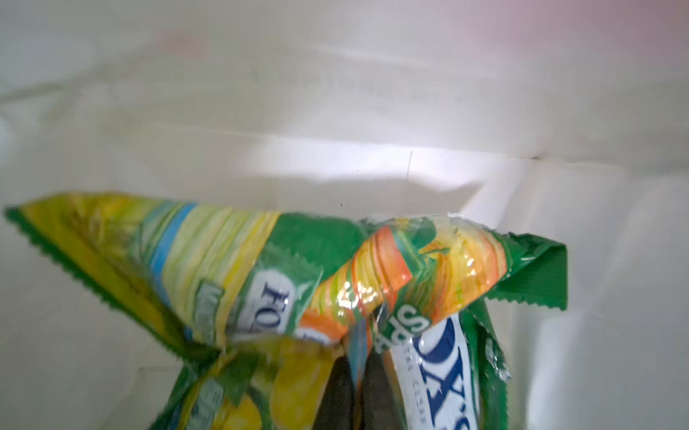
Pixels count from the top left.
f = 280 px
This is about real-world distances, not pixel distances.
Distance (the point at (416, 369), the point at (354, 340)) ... 2.8 centimetres
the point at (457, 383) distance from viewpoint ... 10.5 centimetres
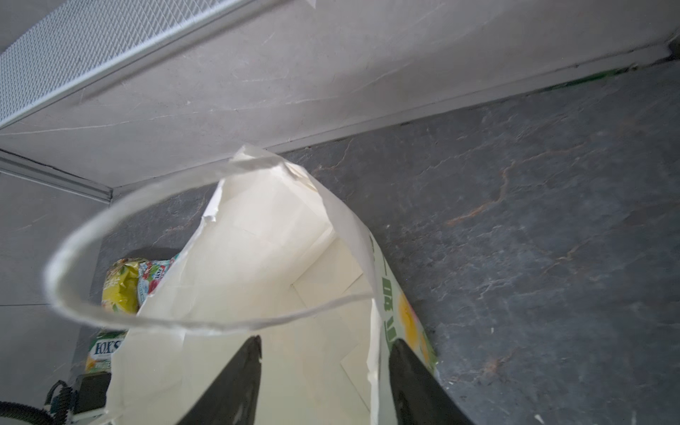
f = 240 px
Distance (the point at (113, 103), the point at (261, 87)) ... 25.1 centimetres
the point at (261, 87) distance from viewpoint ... 35.7 centimetres
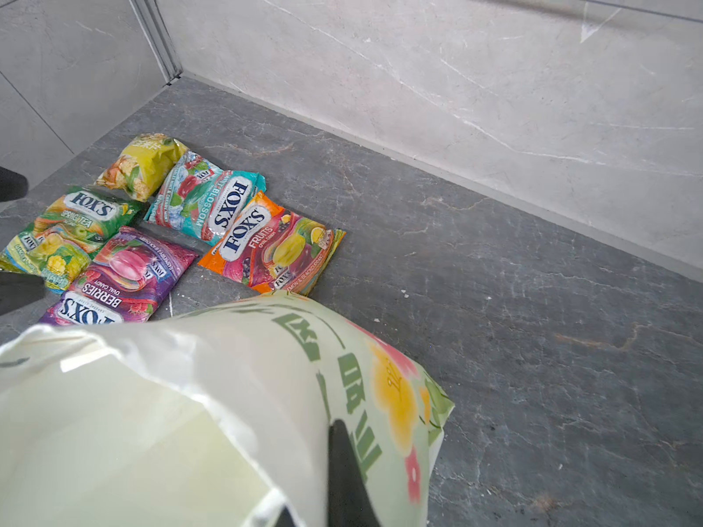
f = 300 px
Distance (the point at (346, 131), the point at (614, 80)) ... 36.1 centimetres
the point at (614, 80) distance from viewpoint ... 33.2 centimetres
